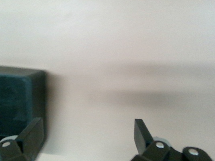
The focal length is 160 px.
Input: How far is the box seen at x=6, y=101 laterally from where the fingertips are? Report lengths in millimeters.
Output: Probably 240 millimeters left.
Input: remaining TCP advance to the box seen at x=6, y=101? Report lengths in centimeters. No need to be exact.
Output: Approximately 25 centimeters.
